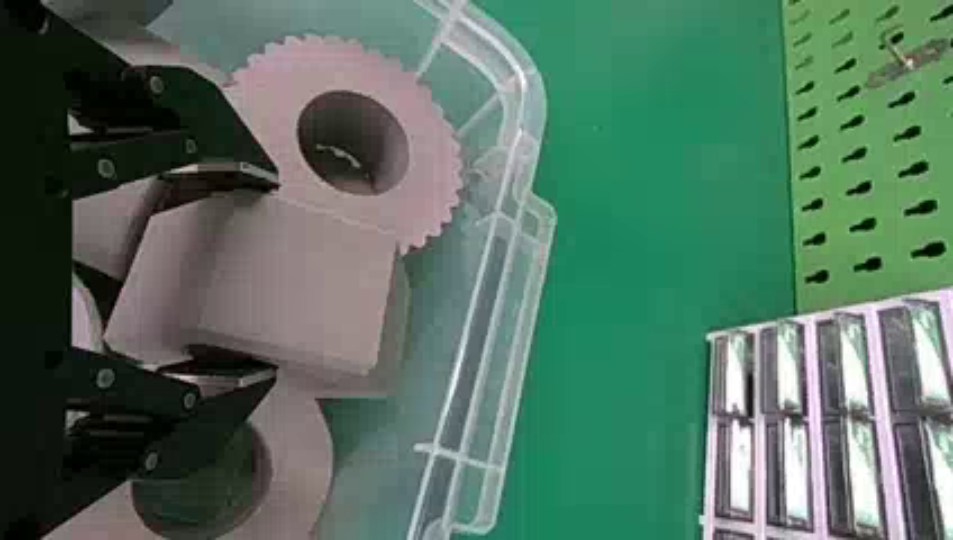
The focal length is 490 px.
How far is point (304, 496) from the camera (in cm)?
21.0
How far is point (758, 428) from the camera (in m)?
0.380
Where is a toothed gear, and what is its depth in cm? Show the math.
Position in the image: (327, 97)
Edges: (235, 80), (460, 184)
Apparent span = sqrt((460 - 235)**2 + (184 - 80)**2) = 248 px
Actual span ~ 10.2 cm
Distance = focal length * actual span / apparent span = 490 * 10.2 / 248 = 20.2 cm
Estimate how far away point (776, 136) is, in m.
0.647
